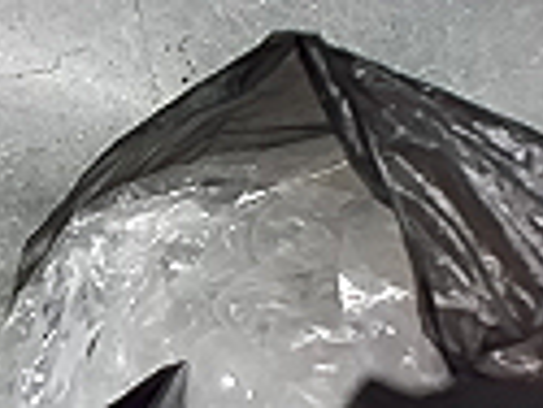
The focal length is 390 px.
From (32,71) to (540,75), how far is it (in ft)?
1.690

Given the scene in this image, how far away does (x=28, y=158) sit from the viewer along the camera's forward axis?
0.204 meters

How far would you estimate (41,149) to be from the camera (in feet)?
0.682

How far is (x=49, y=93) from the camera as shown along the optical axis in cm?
21.2

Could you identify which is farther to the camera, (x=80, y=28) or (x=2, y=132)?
(x=80, y=28)

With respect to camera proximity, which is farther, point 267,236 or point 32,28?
point 32,28

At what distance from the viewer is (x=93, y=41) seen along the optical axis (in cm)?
22.4

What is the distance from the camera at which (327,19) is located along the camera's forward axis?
315mm

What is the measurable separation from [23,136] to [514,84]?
1.549 feet

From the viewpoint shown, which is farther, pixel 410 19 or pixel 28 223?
pixel 410 19

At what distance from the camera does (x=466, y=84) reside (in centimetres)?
40.3

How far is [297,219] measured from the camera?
150 millimetres

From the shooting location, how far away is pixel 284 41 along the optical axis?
4.48 inches

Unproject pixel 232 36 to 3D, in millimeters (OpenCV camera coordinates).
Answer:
(-27, -115, 269)

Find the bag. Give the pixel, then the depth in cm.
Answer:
[488,206], 11.0 cm

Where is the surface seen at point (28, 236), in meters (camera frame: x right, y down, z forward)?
(-0.134, 0.018, 0.207)

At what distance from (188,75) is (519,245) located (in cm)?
20.8

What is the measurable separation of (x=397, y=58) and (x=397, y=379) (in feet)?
1.005
